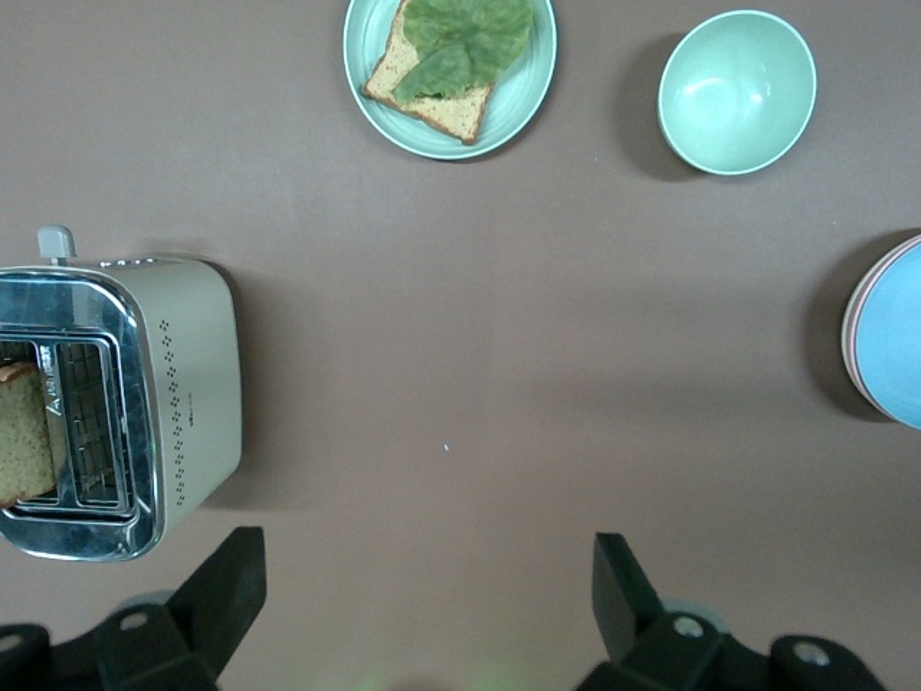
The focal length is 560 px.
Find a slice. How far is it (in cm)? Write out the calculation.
Pixel: (26, 468)
Opposite edges: (27, 363), (27, 498)
Size in pixels = 498 - 363 = 135 px
Actual size ~ 11.1 cm
Distance from the camera = focal length * actual size / size in pixels = 560 * 11.1 / 135 = 46.0 cm
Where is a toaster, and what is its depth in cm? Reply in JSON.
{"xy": [130, 339], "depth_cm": 42.9}
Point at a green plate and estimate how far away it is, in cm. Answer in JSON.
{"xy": [523, 87], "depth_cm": 53.4}
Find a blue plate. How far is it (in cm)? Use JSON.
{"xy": [881, 344], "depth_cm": 55.3}
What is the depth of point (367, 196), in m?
0.569
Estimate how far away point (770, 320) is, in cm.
57.5
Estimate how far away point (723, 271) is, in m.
0.567
